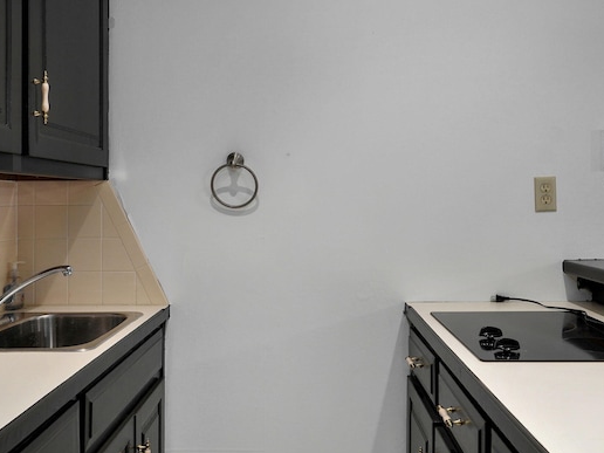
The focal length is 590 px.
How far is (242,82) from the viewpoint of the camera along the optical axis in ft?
6.87

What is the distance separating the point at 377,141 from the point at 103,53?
0.99 metres

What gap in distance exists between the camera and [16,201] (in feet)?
6.84

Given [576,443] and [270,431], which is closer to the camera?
[576,443]

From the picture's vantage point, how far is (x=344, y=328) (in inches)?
83.5

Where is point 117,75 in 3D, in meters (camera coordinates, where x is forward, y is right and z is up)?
(2.09, -0.65, 0.53)

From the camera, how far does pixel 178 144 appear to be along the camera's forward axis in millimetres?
2099

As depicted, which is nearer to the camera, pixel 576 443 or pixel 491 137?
pixel 576 443

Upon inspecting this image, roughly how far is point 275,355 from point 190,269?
431 millimetres

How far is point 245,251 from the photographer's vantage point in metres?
2.11

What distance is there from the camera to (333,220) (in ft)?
6.91

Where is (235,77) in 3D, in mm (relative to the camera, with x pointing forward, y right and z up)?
(2093, -233, 525)

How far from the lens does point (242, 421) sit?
6.98ft

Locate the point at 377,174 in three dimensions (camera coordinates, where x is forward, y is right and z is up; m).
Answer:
(2.11, 0.27, 0.18)

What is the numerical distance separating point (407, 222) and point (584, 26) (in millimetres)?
917

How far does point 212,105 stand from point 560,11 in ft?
4.13

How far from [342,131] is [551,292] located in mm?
931

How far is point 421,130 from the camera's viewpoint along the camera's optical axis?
6.89 feet

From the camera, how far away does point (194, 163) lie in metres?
2.10

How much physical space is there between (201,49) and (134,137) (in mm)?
392
